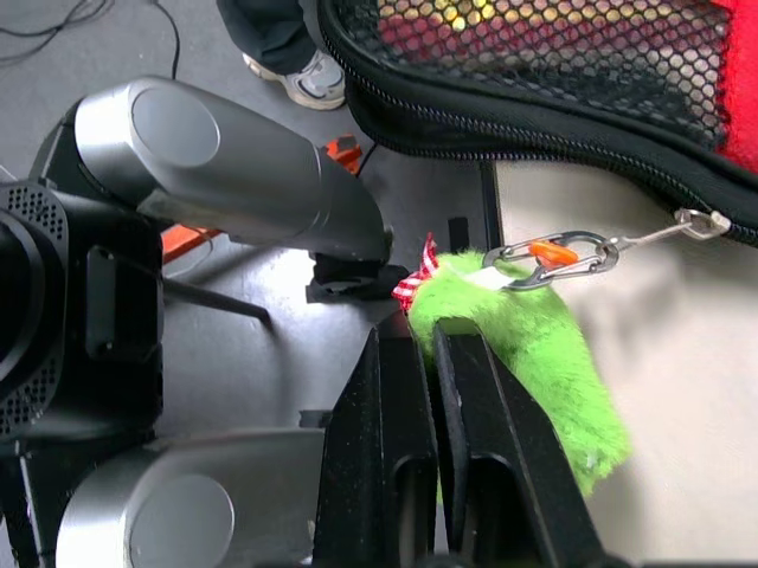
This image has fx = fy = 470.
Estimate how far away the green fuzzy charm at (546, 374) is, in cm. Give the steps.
Physical size ~ 6.2 cm
Opposite edges: (422, 268), (629, 444)
Apparent size = sqrt((629 - 422)**2 + (444 - 268)**2) = 272 px
Depth = focal length * physical size / apparent size = 470 * 6.2 / 272 = 10.7 cm
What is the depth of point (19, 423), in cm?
20.5
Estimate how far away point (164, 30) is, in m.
0.994
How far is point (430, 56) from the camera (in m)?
0.147
